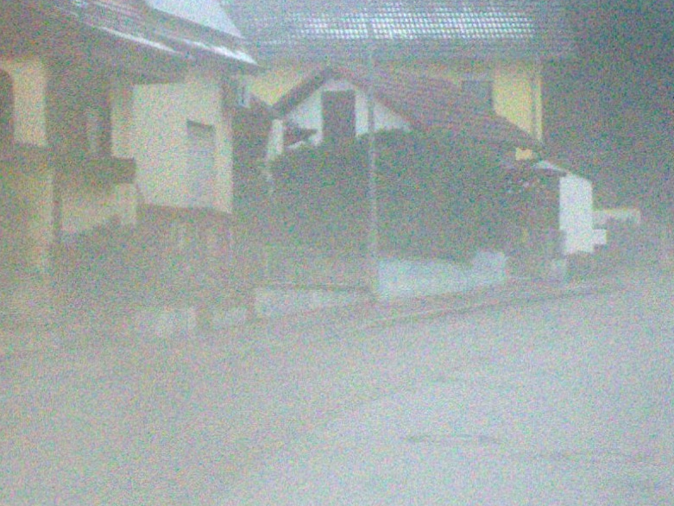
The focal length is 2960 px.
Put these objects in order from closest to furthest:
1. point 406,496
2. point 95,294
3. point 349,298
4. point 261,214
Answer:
point 406,496 < point 95,294 < point 349,298 < point 261,214

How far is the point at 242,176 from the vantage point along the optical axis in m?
51.2

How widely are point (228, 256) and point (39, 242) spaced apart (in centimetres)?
1391

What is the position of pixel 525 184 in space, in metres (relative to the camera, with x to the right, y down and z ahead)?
(3.84, -1.40, 60.45)

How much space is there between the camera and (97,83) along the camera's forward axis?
4277 cm

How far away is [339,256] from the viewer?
51.6 m

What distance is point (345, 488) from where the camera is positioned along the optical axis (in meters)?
18.5

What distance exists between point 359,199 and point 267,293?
20.3 feet

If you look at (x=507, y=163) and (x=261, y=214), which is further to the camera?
(x=507, y=163)

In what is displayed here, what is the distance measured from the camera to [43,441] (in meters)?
21.9

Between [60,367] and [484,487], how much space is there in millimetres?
13114

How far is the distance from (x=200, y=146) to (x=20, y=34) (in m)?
9.67

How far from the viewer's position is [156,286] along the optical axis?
4032cm

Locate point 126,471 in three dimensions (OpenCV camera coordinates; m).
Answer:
(-1.41, 1.46, 19.86)

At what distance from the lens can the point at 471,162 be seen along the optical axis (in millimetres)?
55214

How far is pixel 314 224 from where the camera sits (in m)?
51.8

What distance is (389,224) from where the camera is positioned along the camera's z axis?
51.6 metres

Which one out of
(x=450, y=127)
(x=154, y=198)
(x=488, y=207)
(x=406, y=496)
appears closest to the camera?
(x=406, y=496)

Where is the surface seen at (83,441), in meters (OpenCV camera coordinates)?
(-1.88, 1.39, 21.98)

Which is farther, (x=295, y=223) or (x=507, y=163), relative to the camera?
(x=507, y=163)

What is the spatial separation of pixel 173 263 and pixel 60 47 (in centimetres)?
333

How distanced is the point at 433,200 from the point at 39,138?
1456 centimetres

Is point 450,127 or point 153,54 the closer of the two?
point 153,54
